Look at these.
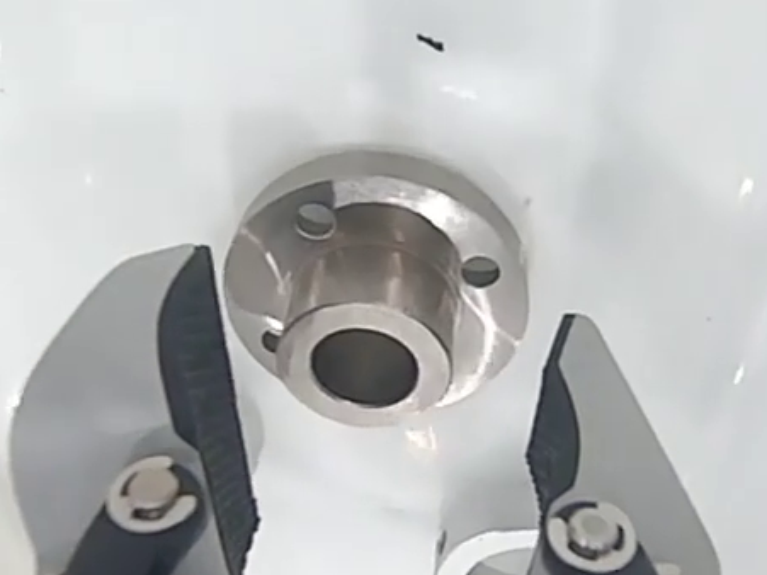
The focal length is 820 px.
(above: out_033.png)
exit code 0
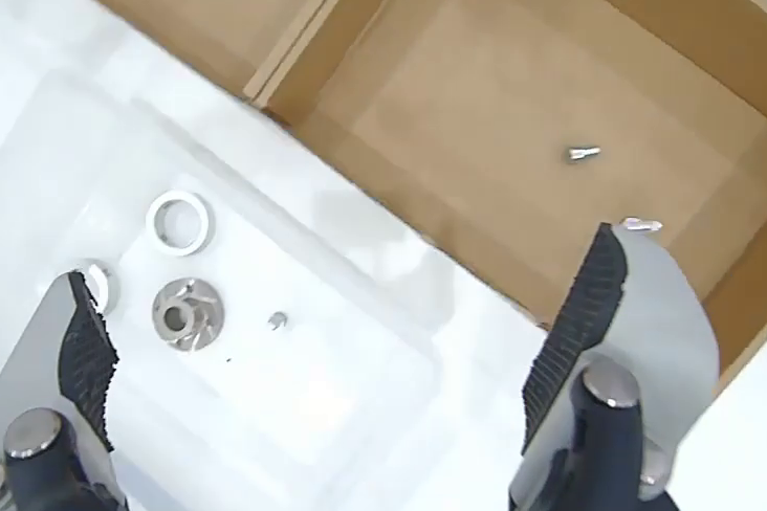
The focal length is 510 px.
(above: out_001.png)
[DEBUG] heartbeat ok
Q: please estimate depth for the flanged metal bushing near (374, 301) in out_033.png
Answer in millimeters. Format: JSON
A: {"result_mm": 129}
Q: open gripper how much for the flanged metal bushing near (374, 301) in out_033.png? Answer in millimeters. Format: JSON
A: {"result_mm": 53}
